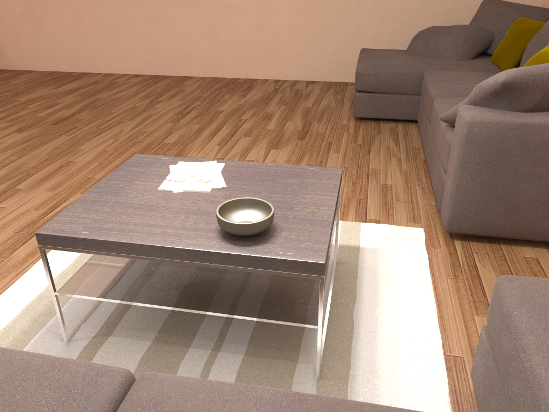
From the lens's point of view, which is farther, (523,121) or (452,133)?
(452,133)

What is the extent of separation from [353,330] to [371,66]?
10.8 ft

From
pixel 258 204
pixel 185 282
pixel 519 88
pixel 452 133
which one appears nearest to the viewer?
pixel 258 204

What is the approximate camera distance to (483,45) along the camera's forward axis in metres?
4.85

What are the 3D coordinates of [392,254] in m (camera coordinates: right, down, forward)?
(0.66, 0.27, 2.67)

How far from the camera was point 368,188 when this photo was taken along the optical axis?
347 cm

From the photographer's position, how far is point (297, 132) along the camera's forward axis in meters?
4.62

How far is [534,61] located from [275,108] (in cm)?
290

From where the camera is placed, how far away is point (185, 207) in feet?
6.53

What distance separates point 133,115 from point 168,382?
4436mm

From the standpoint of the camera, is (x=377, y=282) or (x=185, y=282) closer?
(x=185, y=282)

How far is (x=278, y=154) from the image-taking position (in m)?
4.09

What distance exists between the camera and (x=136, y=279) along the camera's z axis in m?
2.03

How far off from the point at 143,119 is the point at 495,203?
145 inches

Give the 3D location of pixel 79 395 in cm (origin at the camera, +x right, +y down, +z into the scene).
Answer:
(-47, 45, 114)

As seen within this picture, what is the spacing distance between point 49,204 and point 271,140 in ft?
6.56

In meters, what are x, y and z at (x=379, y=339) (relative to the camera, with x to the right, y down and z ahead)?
(0.46, 0.58, 2.07)

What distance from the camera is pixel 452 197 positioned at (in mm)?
2672

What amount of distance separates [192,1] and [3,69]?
338 cm

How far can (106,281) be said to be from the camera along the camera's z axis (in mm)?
2020

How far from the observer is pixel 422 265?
257 centimetres

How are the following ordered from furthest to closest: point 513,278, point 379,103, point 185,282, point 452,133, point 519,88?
point 379,103, point 452,133, point 519,88, point 185,282, point 513,278

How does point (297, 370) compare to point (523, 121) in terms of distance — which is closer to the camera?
point (297, 370)
